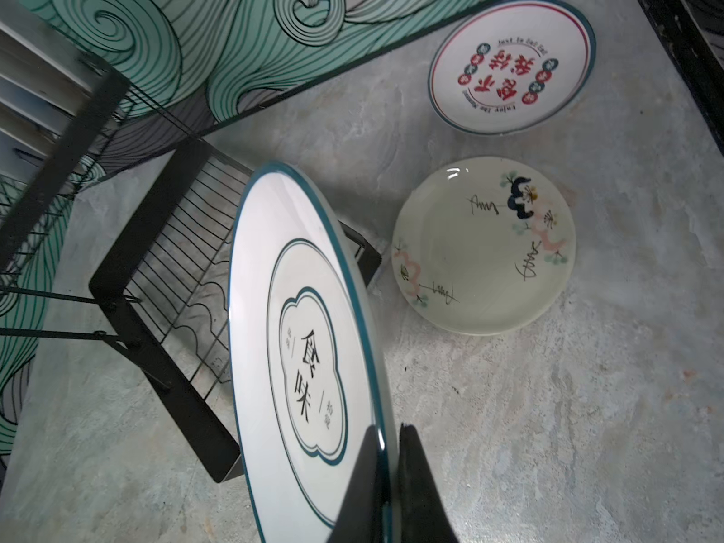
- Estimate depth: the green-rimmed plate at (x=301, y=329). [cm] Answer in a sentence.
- The green-rimmed plate at (x=301, y=329) appears at a camera distance of 15.9 centimeters.
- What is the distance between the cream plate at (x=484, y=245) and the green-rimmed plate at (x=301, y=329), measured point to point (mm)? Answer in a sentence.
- The distance from the cream plate at (x=484, y=245) to the green-rimmed plate at (x=301, y=329) is 261 millimeters.
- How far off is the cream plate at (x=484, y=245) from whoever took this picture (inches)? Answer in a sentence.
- From the lens, the cream plate at (x=484, y=245) is about 13.6 inches away.
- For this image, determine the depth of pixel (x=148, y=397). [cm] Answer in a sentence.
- Pixel (x=148, y=397) lies at roughly 50.9 centimeters from the camera.
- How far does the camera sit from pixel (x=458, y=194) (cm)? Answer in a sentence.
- Looking through the camera, pixel (x=458, y=194) is about 37.0 centimeters away.
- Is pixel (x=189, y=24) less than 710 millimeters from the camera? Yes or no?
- Yes.
